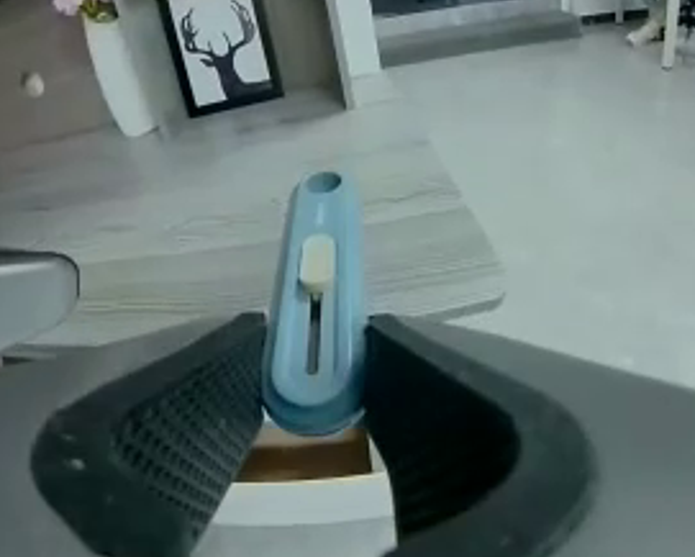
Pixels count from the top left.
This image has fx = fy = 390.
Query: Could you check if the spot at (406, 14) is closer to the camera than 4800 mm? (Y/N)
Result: Y.
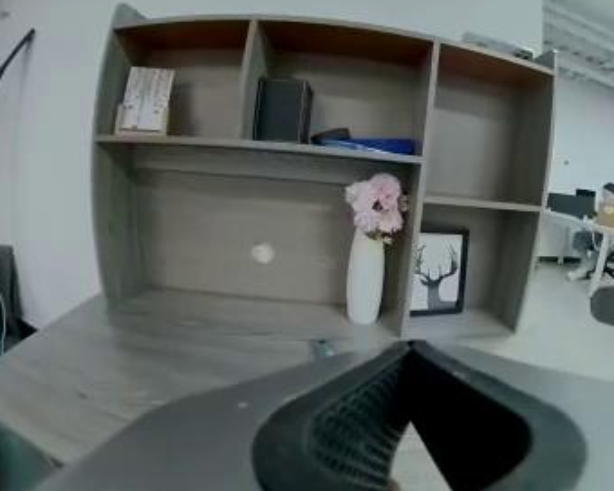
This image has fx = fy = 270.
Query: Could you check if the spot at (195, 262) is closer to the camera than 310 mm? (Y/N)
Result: N.
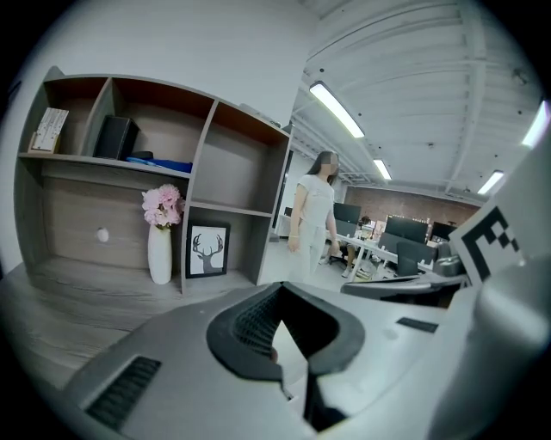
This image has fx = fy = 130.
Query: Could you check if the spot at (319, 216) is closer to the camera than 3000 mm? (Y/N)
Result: Y.
